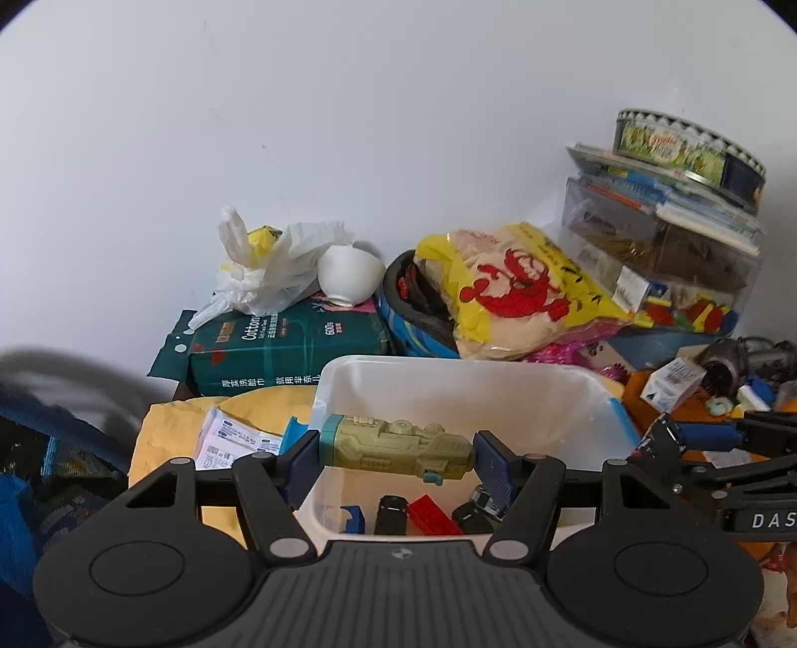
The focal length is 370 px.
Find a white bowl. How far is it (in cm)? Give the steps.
Pixel: (349, 270)
Endpoints: (318, 263), (375, 290)
Size in pixels = √((375 − 318)² + (290 − 263)²) = 63 px
Physical size ≈ 9.1 cm
Depth = focal length × physical size ÷ size in pixels = 370 × 9.1 ÷ 63 = 53.4 cm
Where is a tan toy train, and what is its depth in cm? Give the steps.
Pixel: (394, 446)
Endpoints: (320, 434), (473, 461)
Size in pixels = √((473 − 320)² + (461 − 434)²) = 155 px
Physical size ≈ 5.9 cm
Depth = focal length × physical size ÷ size in pixels = 370 × 5.9 ÷ 155 = 14.1 cm
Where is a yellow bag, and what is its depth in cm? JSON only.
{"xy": [518, 293], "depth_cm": 41.4}
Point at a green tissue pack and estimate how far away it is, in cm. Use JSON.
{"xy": [289, 344], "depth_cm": 45.3}
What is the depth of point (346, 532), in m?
0.316
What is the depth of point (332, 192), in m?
0.536
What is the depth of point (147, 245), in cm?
51.2
